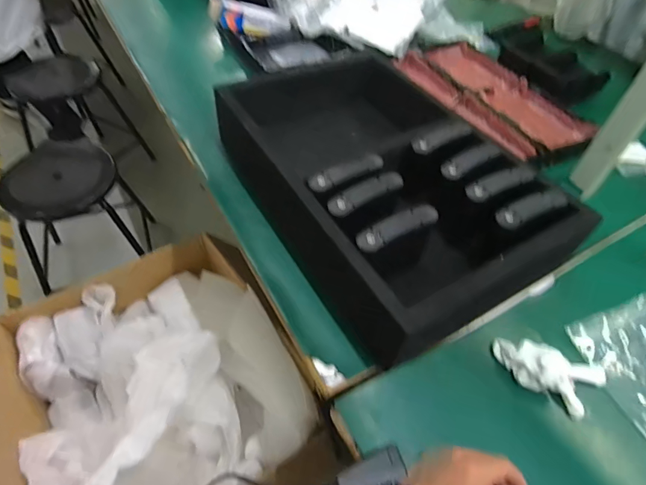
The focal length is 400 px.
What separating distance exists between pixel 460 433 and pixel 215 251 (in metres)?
0.791

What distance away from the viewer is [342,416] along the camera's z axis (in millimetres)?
488

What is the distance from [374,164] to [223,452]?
2.178 ft

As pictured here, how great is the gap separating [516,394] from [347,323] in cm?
26.4

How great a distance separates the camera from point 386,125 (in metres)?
0.815

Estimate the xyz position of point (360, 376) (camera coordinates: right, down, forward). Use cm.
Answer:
(4.9, 17.5, 52.1)

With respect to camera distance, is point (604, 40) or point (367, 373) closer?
point (367, 373)

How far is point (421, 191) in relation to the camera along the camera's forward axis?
1.989ft

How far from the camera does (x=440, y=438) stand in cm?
65.9

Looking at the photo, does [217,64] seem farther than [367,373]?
Yes

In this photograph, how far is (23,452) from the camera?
711 mm

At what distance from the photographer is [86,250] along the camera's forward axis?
1.618 metres

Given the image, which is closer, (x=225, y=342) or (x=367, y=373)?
(x=367, y=373)

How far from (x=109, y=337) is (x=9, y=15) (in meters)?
1.468

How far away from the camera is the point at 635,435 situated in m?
0.500

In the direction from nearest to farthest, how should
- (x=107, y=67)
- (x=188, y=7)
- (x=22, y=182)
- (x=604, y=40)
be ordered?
(x=22, y=182)
(x=604, y=40)
(x=188, y=7)
(x=107, y=67)

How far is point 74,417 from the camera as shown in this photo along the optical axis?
0.951 m

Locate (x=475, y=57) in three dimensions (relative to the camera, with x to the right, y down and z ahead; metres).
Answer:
(0.431, -0.521, 1.141)

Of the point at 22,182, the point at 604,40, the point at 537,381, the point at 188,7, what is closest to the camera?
the point at 537,381

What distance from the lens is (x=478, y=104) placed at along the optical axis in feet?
3.115

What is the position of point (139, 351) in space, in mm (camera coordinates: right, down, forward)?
(-438, 261, 945)

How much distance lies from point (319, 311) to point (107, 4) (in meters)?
2.190

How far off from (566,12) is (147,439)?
157.3 centimetres
